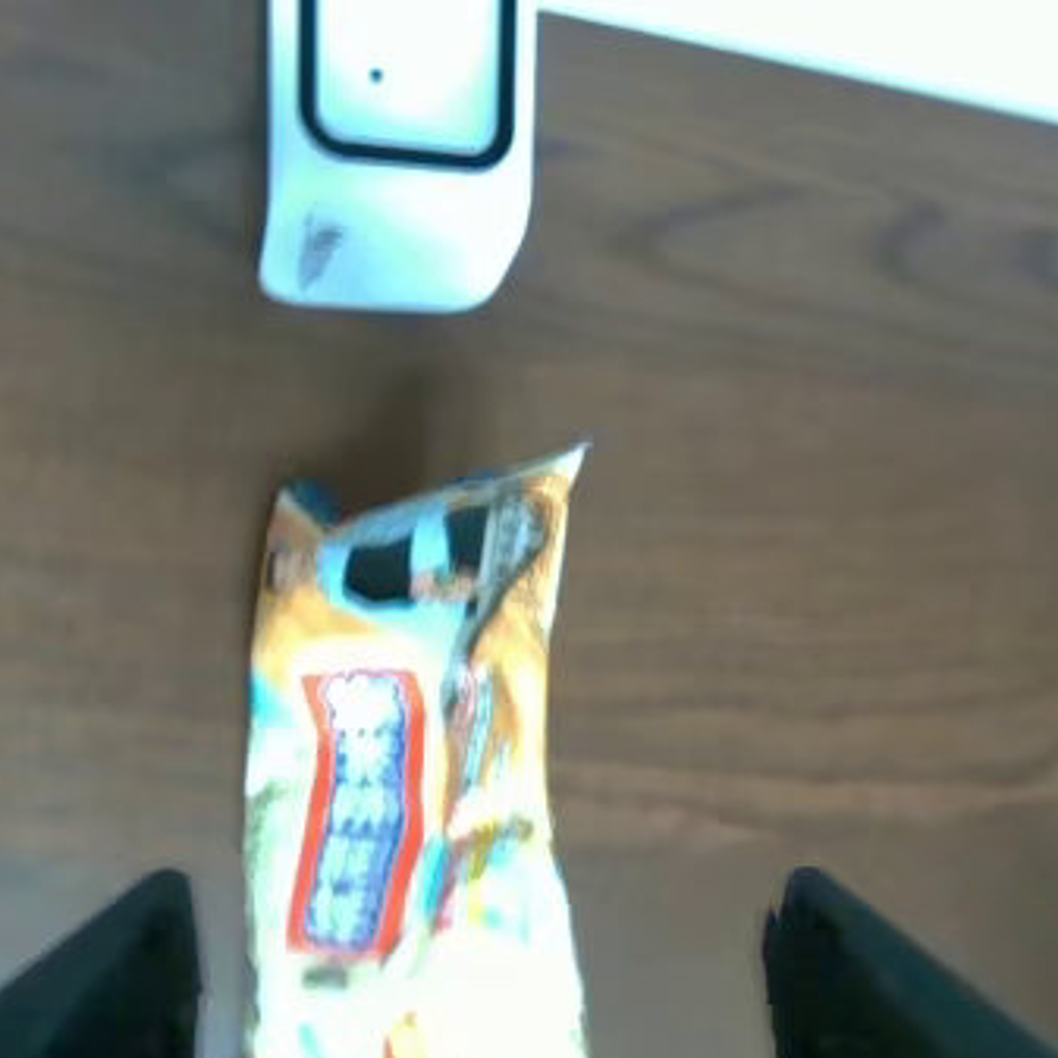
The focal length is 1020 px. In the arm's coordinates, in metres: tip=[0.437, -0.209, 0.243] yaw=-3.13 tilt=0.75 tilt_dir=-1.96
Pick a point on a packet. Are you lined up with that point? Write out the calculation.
Packet: pixel (400, 751)
Going straight down, the gripper lands at: (198, 835)
Error right in the picture ≈ 0.048 m
Error up in the picture ≈ 0.024 m
Picture right, in the arm's axes = (cos(yaw), sin(yaw)) = (cos(-3.13), sin(-3.13)) = (-1.000, -0.012)
Picture up, in the arm's axes = (-sin(yaw), cos(yaw)) = (0.012, -1.000)
Move = error right × picture right + error up × picture up = 0.048 × (-1.000, -0.012) + 0.024 × (0.012, -1.000) = (-0.048, -0.025) m
New position = tip + move = (0.437, -0.209) + (-0.048, -0.025) = (0.389, -0.234) m
Length of the move = √((-0.048)² + (-0.025)²) = 0.054 m
Lined up (within 0.02 m)? 0.054 ≥ 0.02, so no
